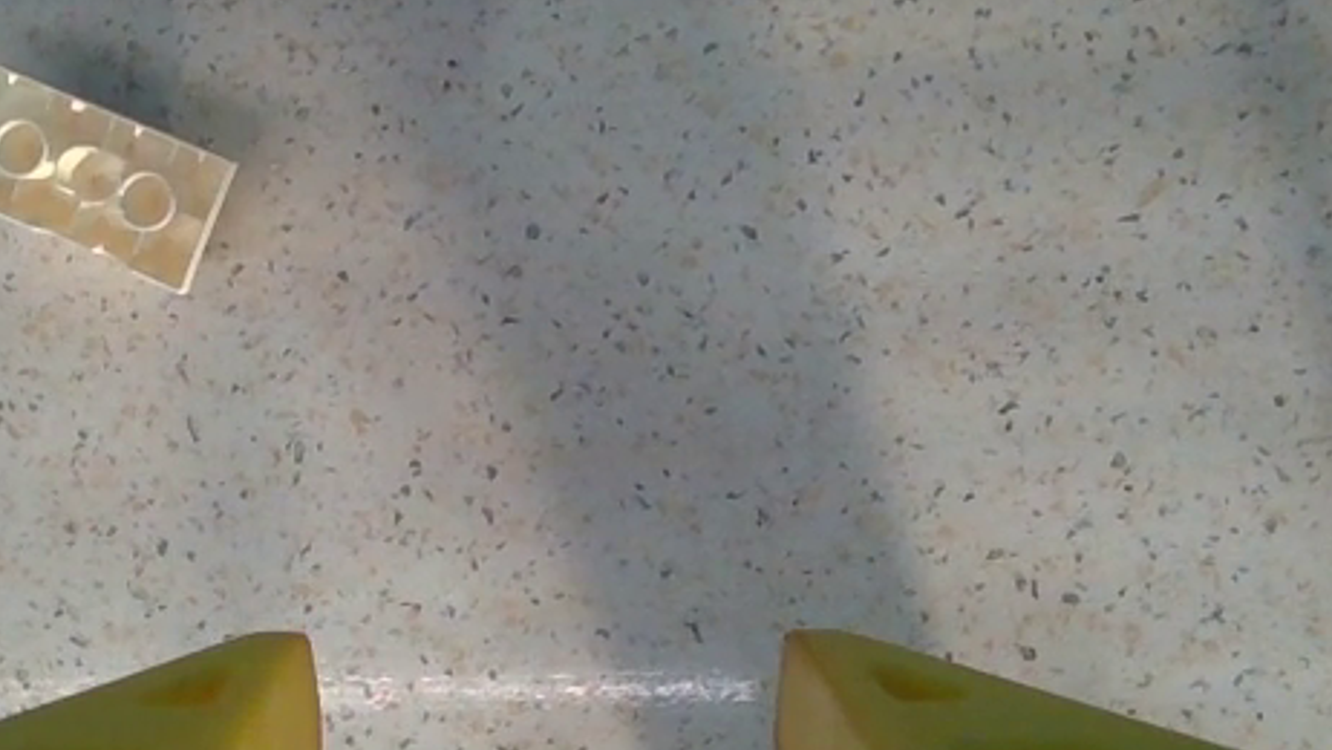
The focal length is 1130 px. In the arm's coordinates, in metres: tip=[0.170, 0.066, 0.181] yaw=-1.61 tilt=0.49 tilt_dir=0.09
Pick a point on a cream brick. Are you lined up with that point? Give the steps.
Cream brick: at (85, 177)
Spot straight below the gripper: (596, 440)
Gap right in the picture ≈ -0.113 m
Gap up in the picture ≈ 0.062 m
Picture right, in the arm's axes = (cos(yaw), sin(yaw)) = (cos(-1.61), sin(-1.61)) = (-0.039, -0.999)
Picture up, in the arm's axes = (-sin(yaw), cos(yaw)) = (0.999, -0.039)
Move = gap right × picture right + gap up × picture up = -0.113 × (-0.039, -0.999) + 0.062 × (0.999, -0.039) = (0.066, 0.110) m
Target = tip + move = (0.170, 0.066) + (0.066, 0.110) = (0.236, 0.176) m
Distance to move = √(0.066² + 0.110²) = 0.128 m
Lined up (within 0.02 m)? 0.128 ≥ 0.02, so no
